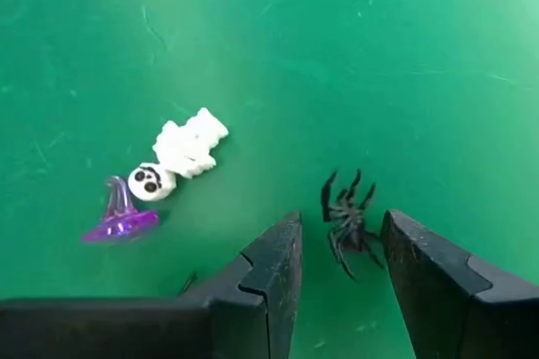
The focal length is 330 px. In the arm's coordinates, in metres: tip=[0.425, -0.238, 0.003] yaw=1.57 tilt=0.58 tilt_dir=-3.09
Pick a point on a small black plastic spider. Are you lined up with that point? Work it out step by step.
Small black plastic spider: pixel (349, 222)
Where the gripper would land: (351, 230)
Gap right in the image ≈ 0.000 m
Gap up in the image ≈ 0.003 m
Image right, in the arm's axes = (cos(yaw), sin(yaw)) = (cos(1.57), sin(1.57)) = (0.001, 1.000)
Image up, in the arm's axes = (-sin(yaw), cos(yaw)) = (-1.000, 0.001)
Move = gap right · image right + gap up · image up = 0.000 · (0.001, 1.000) + 0.003 · (-1.000, 0.001) = (-0.003, 0.000) m
Goal = tip + move = (0.425, -0.238) + (-0.003, 0.000) = (0.422, -0.238) m
Length of the move = √((-0.003)² + 0.000²) = 0.003 m
Lined up (within 0.02 m)? 0.003 < 0.02, so yes
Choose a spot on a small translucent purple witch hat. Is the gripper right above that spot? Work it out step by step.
Small translucent purple witch hat: pixel (122, 216)
Where the gripper would land: (351, 230)
Gap right in the image ≈ -0.076 m
Gap up in the image ≈ 0.004 m
Image right, in the arm's axes = (cos(yaw), sin(yaw)) = (cos(1.57), sin(1.57)) = (0.001, 1.000)
Image up, in the arm's axes = (-sin(yaw), cos(yaw)) = (-1.000, 0.001)
Move = gap right · image right + gap up · image up = -0.076 · (0.001, 1.000) + 0.004 · (-1.000, 0.001) = (-0.004, -0.076) m
Goal = tip + move = (0.425, -0.238) + (-0.004, -0.076) = (0.421, -0.314) m
Length of the move = √((-0.004)² + (-0.076)²) = 0.076 m
Lined up (within 0.02 m)? 0.076 ≥ 0.02, so no
